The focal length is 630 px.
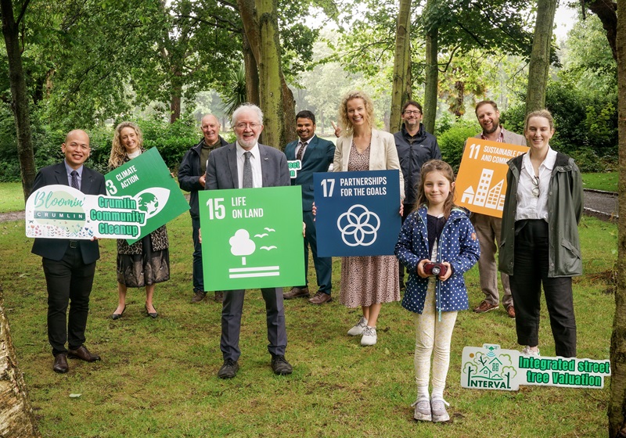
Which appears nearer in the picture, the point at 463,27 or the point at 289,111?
the point at 289,111

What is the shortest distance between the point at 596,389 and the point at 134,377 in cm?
385

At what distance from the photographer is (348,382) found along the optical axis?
5.30 meters

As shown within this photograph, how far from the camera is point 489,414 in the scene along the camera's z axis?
15.1 feet

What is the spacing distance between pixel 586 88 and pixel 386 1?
50.4 feet

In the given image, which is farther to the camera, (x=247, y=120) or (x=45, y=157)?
(x=45, y=157)

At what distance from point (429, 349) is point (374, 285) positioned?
1.73 meters

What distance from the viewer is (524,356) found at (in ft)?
15.9

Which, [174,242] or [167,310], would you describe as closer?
[167,310]

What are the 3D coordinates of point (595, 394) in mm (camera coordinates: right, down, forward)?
(2191, 1365, 4914)

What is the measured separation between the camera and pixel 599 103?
28.1 m

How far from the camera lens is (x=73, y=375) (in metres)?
5.60

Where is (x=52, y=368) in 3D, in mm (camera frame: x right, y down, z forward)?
(-2362, 1360, 5742)

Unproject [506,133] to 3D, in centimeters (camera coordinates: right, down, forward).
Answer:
(216, -95, 704)

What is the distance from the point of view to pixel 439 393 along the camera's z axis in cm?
453

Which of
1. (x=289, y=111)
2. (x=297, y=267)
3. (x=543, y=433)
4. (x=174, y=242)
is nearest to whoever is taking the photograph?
(x=543, y=433)

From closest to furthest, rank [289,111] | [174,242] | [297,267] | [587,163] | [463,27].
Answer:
[297,267]
[174,242]
[289,111]
[463,27]
[587,163]

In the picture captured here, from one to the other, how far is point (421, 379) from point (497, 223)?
10.00ft

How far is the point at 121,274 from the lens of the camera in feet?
23.5

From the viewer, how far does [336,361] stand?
5.81 metres

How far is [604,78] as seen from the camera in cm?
3559

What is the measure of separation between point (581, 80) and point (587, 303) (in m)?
35.6

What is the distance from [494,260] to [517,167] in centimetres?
227
